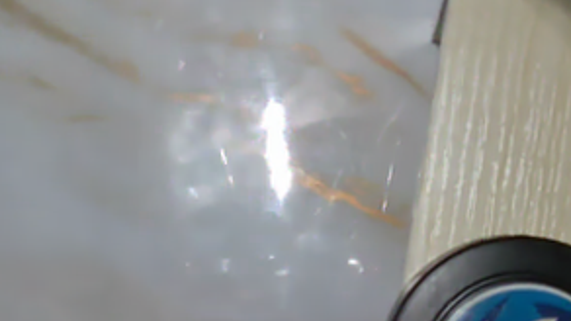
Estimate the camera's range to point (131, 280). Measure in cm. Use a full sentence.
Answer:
Seen from the camera, point (131, 280) lies at a depth of 39.2 cm.
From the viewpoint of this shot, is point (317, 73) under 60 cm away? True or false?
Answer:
True
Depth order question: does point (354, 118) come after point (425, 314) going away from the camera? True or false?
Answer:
True
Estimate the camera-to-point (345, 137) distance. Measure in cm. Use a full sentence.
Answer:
Seen from the camera, point (345, 137) lies at a depth of 39.2 cm.
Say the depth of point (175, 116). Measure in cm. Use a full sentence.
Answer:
The distance from the camera to point (175, 116) is 39.9 cm.
